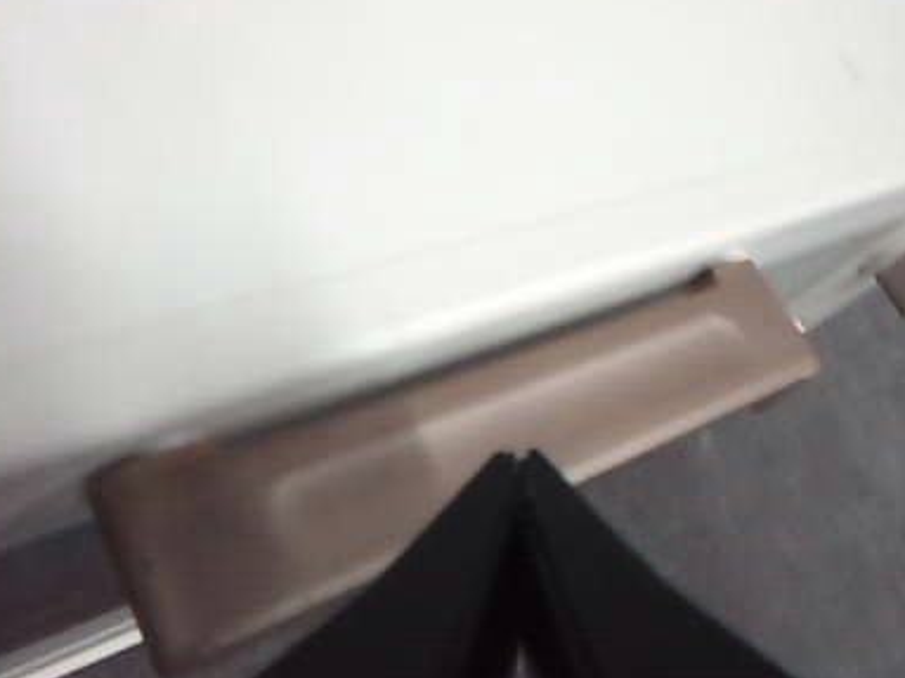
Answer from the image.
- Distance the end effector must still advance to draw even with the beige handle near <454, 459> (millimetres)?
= 44
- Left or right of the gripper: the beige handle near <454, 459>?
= left
